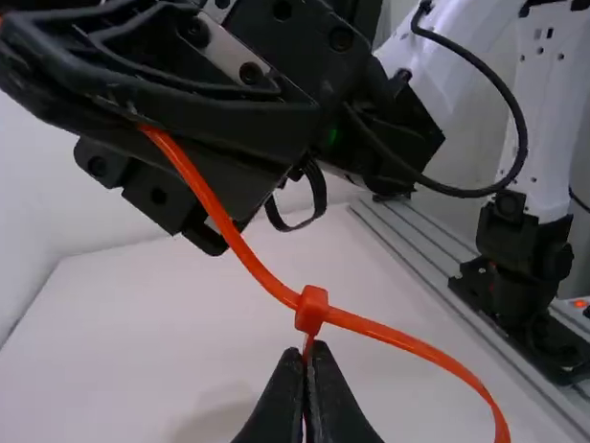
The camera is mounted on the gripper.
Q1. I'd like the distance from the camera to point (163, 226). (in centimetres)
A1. 14.7 centimetres

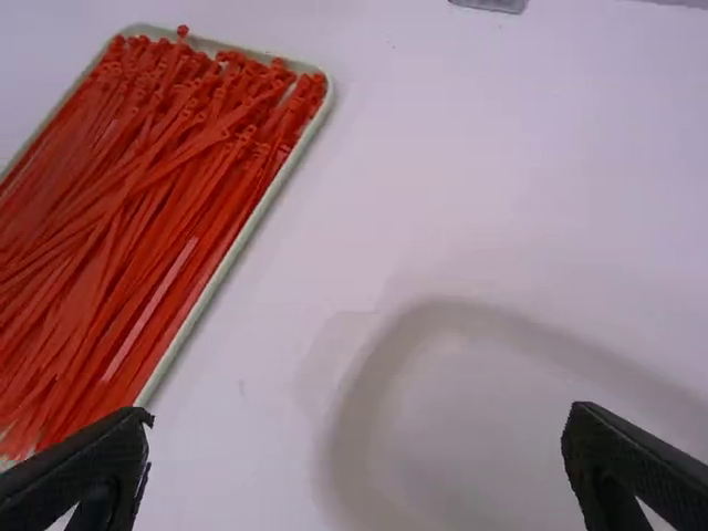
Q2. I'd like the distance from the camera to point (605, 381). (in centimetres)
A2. 23.2 centimetres

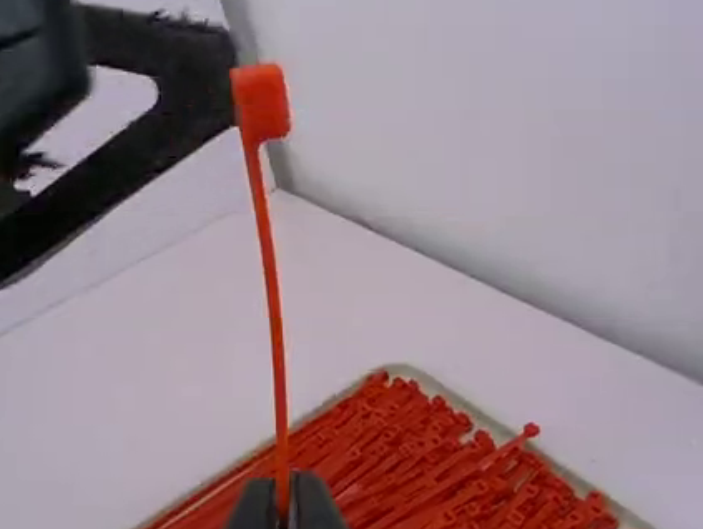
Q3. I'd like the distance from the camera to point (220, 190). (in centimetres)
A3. 87.6 centimetres

